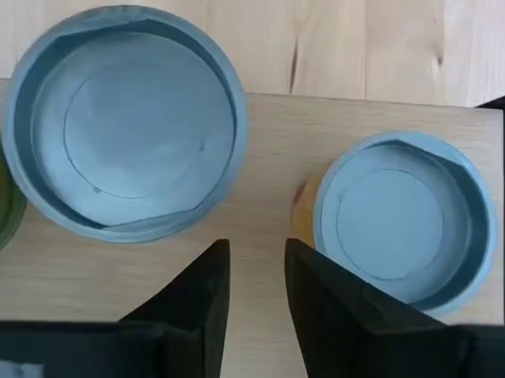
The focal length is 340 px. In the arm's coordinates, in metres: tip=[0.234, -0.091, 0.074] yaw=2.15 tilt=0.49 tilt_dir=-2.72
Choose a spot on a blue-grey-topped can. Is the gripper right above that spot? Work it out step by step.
Blue-grey-topped can: pixel (126, 108)
Going straight down, the gripper lands at: (241, 248)
Error right in the picture ≈ -0.039 m
Error up in the picture ≈ 0.041 m
Picture right, in the arm's axes = (cos(yaw), sin(yaw)) = (cos(2.15), sin(2.15)) = (-0.547, 0.837)
Picture up, in the arm's axes = (-sin(yaw), cos(yaw)) = (-0.837, -0.547)
Move = error right × picture right + error up × picture up = -0.039 × (-0.547, 0.837) + 0.041 × (-0.837, -0.547) = (-0.013, -0.055) m
New position = tip + move = (0.234, -0.091) + (-0.013, -0.055) = (0.221, -0.146) m
Length of the move = √((-0.013)² + (-0.055)²) = 0.057 m
Lined up (within 0.02 m)? 0.057 ≥ 0.02, so no
